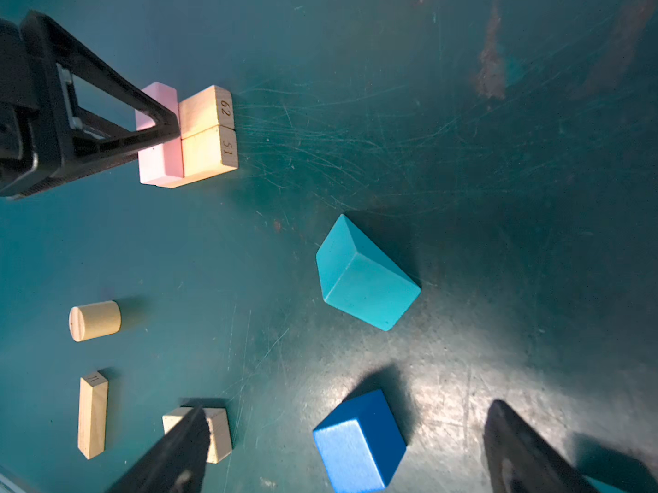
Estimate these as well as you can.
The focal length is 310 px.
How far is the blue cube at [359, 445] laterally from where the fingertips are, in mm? 11 mm to the right
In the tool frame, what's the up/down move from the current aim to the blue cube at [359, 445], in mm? 51 mm down
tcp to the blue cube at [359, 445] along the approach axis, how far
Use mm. 25 mm
